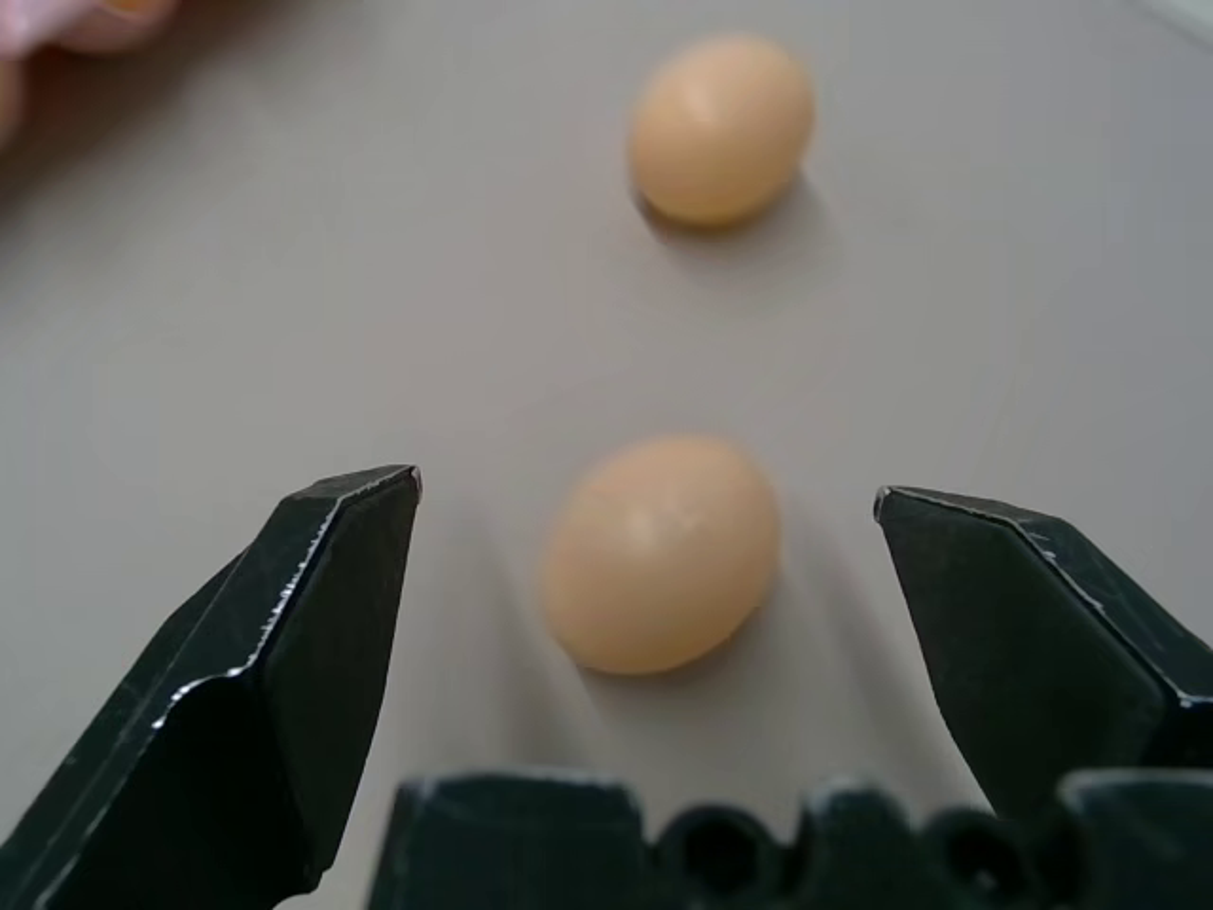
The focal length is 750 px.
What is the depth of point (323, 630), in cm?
6.6
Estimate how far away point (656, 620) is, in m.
0.12
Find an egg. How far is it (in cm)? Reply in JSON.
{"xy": [664, 548], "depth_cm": 11.4}
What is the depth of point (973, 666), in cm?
7.9
